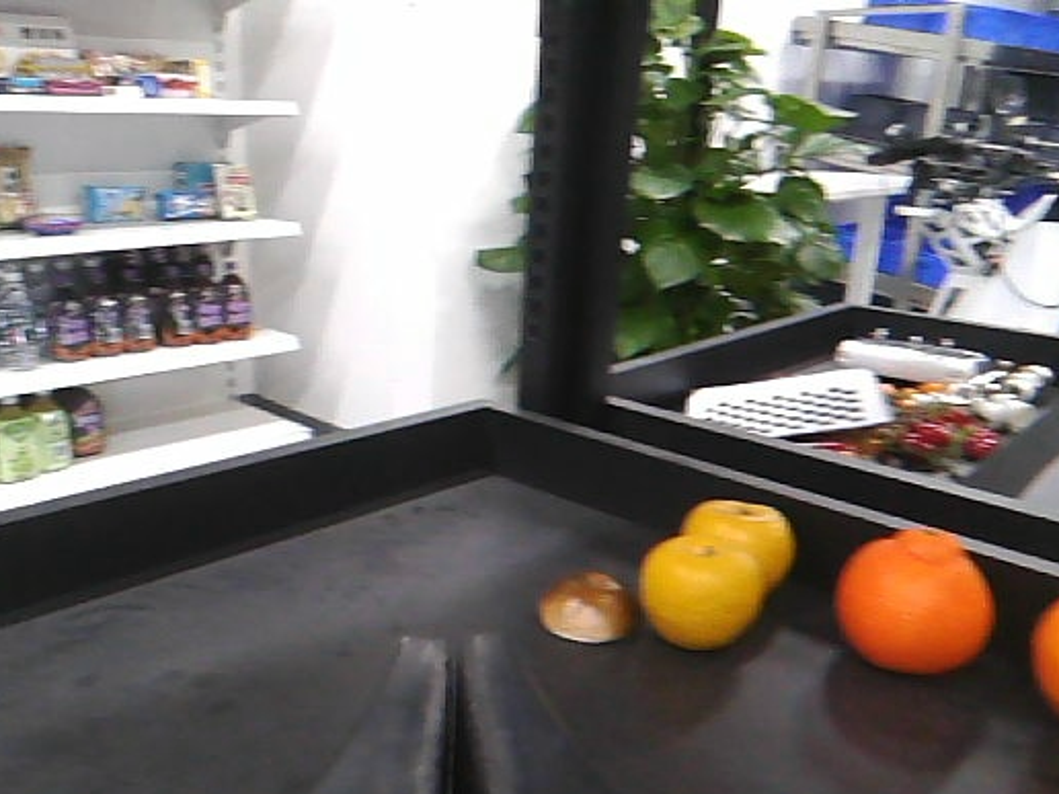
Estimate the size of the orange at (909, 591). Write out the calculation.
True size ≈ 9.3 cm
Edges: (890, 537), (938, 672)
Size in pixels = √((938 − 890)² + (672 − 537)²) = 143 px
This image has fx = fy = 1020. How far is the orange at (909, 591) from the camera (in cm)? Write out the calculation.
Depth = focal length × true size / size in pixels = 1020 × 9.3 / 143 = 66.3 cm
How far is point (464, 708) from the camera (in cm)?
10.0
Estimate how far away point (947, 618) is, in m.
0.66
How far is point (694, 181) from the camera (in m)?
2.40
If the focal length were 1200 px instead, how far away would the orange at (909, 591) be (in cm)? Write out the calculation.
Depth = focal length × true size / size in pixels = 1200 × 9.3 / 143 = 78.0 cm
